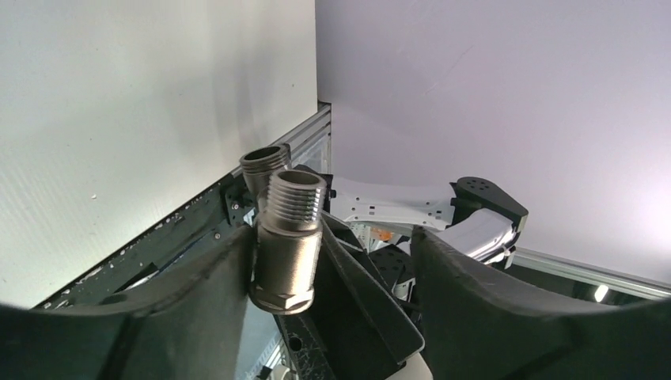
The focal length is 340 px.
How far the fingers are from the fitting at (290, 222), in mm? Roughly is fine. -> 28mm
